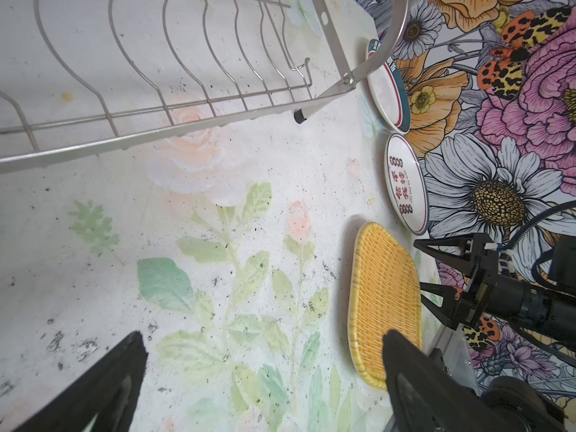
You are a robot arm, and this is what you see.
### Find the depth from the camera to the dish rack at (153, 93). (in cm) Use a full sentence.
In this image, the depth of the dish rack at (153, 93) is roughly 18.7 cm.

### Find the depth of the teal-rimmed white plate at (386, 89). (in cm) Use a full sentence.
In this image, the depth of the teal-rimmed white plate at (386, 89) is roughly 58.4 cm.

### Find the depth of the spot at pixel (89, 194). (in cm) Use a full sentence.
In this image, the depth of the spot at pixel (89, 194) is roughly 14.8 cm.

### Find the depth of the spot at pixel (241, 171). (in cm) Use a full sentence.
In this image, the depth of the spot at pixel (241, 171) is roughly 24.1 cm.

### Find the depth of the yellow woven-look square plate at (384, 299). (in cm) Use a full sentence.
In this image, the depth of the yellow woven-look square plate at (384, 299) is roughly 36.2 cm.

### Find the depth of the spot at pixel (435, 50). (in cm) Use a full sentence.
In this image, the depth of the spot at pixel (435, 50) is roughly 63.8 cm.

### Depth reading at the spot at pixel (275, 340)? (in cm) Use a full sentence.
The distance from the camera to the spot at pixel (275, 340) is 23.8 cm.

